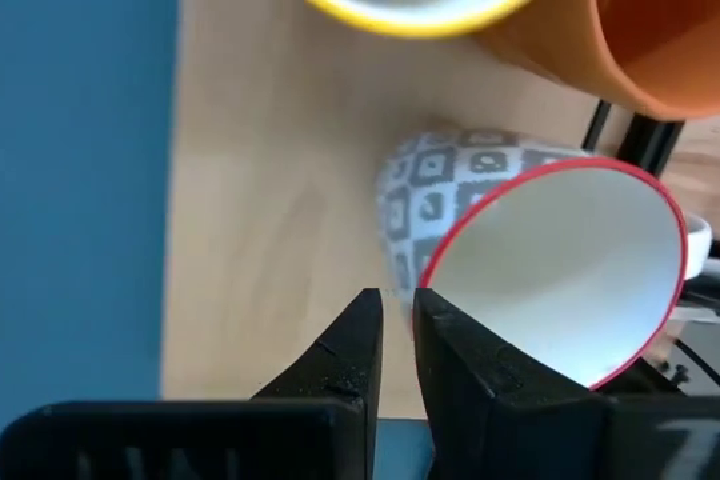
Q: Is the gripper more to the left than the orange mug at (x=675, y=54) is?
(A) No
(B) Yes
A: (B)
Q: Approach-axis distance from fingertips to the orange mug at (x=675, y=54), please.
(A) 14 cm
(B) 7 cm
A: (B)
Q: How much up or down, in tool terms, separates the jaws' aim from the orange mug at (x=675, y=54)?
(A) down by 6 cm
(B) up by 6 cm
A: (B)
